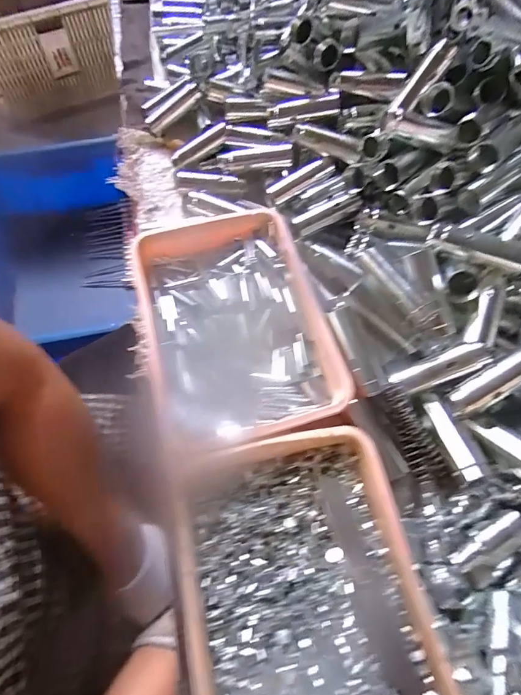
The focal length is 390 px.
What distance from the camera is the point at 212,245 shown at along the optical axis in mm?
370

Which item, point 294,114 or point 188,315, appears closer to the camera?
point 188,315

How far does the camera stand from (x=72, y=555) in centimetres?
36.0

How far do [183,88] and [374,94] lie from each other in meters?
0.204

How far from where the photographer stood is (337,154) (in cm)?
38.6

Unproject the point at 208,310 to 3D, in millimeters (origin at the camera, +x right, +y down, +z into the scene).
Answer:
(-47, -33, 345)

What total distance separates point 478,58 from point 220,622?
47.7 centimetres

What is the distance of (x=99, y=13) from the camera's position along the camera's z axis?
3.606 feet

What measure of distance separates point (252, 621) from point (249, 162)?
38.8cm

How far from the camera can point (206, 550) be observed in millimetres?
268

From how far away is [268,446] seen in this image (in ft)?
0.915

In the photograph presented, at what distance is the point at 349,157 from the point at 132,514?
1.366 feet

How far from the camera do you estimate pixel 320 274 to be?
1.137ft

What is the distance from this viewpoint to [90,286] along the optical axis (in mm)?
727

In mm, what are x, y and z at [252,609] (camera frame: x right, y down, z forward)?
(-6, 163, 254)

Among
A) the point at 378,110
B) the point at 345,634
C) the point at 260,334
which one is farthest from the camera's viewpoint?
the point at 378,110

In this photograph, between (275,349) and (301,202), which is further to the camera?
(301,202)

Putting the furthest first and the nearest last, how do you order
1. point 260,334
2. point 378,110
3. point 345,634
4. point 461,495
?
1. point 378,110
2. point 260,334
3. point 461,495
4. point 345,634

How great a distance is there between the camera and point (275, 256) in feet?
1.167

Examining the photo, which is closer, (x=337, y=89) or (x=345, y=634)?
(x=345, y=634)

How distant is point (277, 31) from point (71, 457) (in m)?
0.470

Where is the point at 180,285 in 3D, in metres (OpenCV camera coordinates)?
(-0.074, -0.057, 0.352)

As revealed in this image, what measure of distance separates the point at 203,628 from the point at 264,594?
43mm
